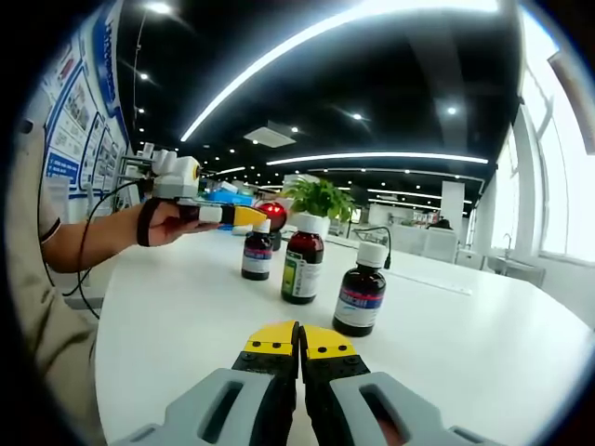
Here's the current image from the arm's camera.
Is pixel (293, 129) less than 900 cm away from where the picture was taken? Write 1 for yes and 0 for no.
1

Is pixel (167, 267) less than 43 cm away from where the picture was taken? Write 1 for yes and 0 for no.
1

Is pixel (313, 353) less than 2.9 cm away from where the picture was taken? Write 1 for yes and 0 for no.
0

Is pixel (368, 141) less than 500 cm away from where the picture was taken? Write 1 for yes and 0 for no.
1

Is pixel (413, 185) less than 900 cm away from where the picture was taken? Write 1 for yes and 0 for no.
1

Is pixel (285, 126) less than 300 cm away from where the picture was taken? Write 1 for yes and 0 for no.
0

